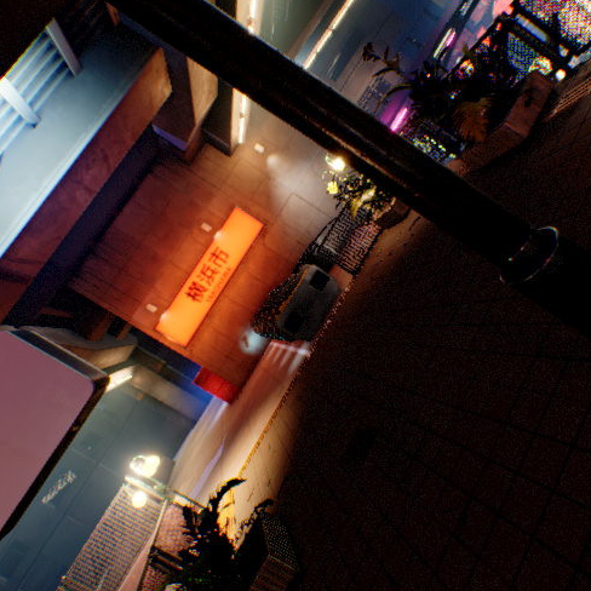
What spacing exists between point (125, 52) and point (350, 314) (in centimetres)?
924

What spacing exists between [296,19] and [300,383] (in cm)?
2380

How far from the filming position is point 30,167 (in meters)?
9.63

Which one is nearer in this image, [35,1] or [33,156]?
[35,1]

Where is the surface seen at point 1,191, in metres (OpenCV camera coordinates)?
(-7.30, -2.56, 9.46)

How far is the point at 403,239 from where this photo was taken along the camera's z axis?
804cm

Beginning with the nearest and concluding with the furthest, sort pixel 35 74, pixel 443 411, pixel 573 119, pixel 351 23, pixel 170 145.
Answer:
pixel 443 411 → pixel 573 119 → pixel 35 74 → pixel 170 145 → pixel 351 23

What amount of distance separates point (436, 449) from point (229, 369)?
48.8 feet

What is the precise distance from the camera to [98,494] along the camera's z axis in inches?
1511

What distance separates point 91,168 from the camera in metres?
10.7

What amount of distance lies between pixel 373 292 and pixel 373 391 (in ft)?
9.70

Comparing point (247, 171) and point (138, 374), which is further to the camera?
point (138, 374)

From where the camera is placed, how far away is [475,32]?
25474mm

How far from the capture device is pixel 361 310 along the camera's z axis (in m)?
7.85

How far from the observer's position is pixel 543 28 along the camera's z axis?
518 centimetres

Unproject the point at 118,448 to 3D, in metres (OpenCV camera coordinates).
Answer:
(-18.71, 16.14, 40.47)

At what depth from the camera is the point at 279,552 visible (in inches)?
169

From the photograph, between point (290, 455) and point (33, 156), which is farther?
point (33, 156)

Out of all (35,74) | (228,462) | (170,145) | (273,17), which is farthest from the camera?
(273,17)

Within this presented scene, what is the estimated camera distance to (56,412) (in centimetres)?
99

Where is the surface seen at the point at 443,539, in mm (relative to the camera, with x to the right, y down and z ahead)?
(1067, 1764, 2831)

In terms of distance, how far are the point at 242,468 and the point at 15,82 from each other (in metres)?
10.3

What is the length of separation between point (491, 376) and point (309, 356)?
6373 millimetres
